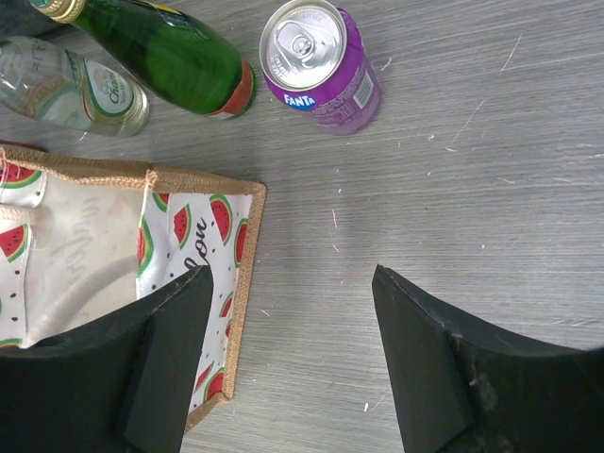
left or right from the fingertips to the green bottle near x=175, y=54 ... left
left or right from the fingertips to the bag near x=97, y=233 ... left
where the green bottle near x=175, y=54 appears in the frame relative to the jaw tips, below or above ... above
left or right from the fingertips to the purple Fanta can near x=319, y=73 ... right
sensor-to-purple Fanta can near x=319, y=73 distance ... 0.215 metres
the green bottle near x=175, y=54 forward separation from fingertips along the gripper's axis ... 0.173 metres
